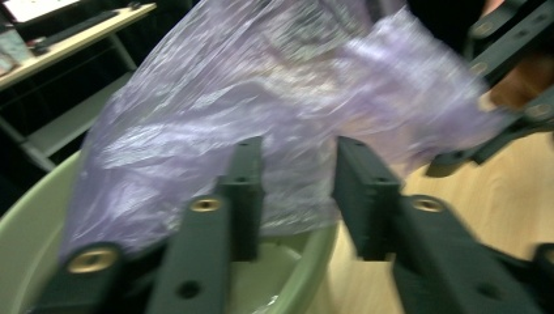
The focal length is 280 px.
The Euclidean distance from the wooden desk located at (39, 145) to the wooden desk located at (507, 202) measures 199cm.
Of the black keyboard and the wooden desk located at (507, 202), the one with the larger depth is the black keyboard.
